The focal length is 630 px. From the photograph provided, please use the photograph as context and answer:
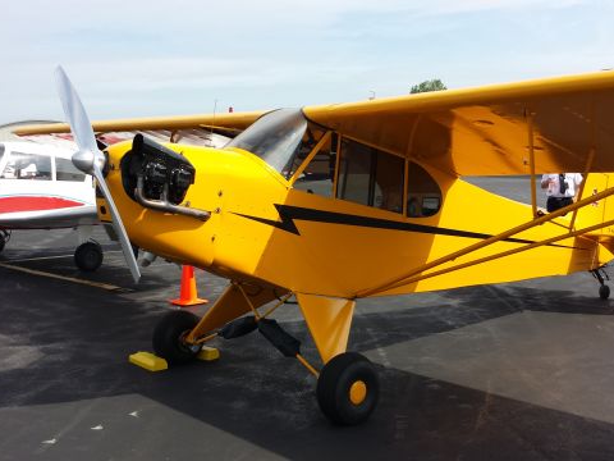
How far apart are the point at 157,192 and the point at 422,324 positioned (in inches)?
182

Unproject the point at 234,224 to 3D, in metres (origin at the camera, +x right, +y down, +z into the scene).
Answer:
(-0.53, -0.04, 4.64)

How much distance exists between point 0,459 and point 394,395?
309 cm

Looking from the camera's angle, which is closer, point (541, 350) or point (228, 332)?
point (228, 332)

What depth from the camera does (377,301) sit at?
9310mm

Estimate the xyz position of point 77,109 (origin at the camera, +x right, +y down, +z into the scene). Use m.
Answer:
(-1.65, -0.87, 4.50)

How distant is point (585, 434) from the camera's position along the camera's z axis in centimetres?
464

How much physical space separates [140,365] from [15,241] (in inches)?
436

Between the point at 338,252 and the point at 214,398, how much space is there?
161 centimetres

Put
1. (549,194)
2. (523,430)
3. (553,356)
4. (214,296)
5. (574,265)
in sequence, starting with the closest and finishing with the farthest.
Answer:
(523,430)
(553,356)
(574,265)
(214,296)
(549,194)

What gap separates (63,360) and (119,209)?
2.76 m

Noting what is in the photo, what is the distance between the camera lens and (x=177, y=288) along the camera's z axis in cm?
1019

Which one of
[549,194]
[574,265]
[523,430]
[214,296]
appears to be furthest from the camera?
[549,194]

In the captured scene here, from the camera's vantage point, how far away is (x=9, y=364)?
20.2ft

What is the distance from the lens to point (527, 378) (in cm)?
593

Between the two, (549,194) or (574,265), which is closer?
(574,265)

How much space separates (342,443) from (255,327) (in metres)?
1.30

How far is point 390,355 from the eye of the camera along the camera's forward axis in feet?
21.7

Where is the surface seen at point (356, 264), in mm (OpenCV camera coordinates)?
(426, 294, 5462)

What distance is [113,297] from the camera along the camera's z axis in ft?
30.9

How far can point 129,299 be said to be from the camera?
9343 millimetres

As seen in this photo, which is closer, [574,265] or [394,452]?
[394,452]

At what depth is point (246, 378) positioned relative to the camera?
229 inches
